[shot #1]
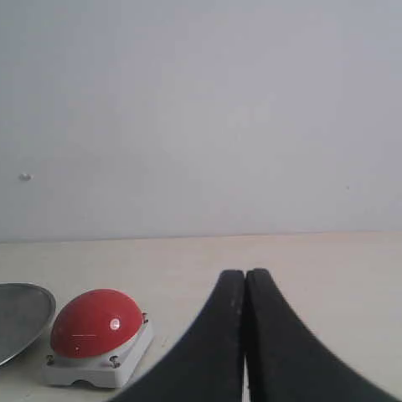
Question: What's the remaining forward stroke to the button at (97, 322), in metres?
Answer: around 0.231 meters

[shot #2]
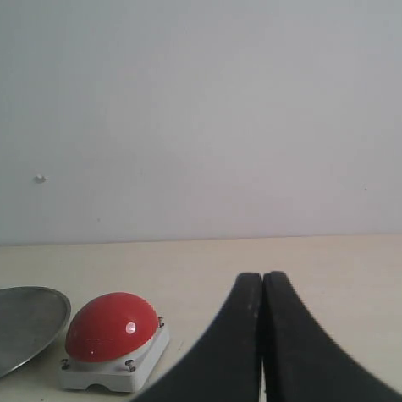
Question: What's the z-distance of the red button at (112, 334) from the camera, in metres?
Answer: around 0.398 meters

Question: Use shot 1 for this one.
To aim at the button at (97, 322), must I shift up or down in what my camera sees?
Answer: down

